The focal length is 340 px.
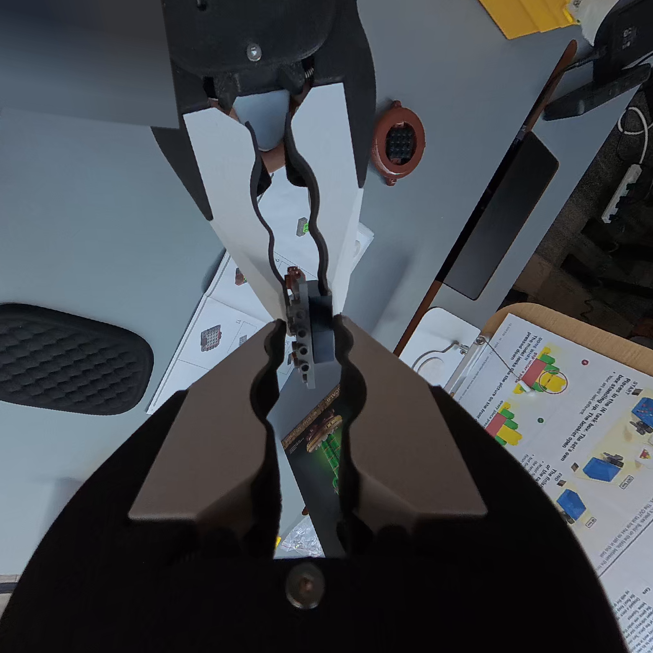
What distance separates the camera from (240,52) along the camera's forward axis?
5.31 inches

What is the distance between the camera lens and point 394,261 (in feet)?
1.794

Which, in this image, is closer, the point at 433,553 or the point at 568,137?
the point at 433,553

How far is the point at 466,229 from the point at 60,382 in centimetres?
63.7

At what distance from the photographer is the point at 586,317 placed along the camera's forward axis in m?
2.052

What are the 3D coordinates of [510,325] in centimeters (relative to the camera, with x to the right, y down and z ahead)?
(24.8, 0.1, 47.0)

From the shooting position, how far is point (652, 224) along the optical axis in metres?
1.960

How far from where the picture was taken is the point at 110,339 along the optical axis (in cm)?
40.5

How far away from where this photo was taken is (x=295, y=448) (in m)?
0.552

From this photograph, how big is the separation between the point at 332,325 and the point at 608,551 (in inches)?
17.75

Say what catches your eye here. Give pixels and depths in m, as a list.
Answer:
- open instruction booklet (214, 331): 0.470 m

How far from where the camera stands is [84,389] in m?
0.412

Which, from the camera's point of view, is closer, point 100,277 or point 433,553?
point 433,553

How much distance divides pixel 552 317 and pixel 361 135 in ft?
1.366

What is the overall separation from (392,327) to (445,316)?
0.108m

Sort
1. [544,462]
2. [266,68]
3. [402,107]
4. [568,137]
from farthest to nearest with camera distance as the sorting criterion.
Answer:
1. [568,137]
2. [402,107]
3. [544,462]
4. [266,68]

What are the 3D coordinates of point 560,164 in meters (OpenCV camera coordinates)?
(0.390, -0.267, 0.605)

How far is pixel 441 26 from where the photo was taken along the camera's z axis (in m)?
0.452
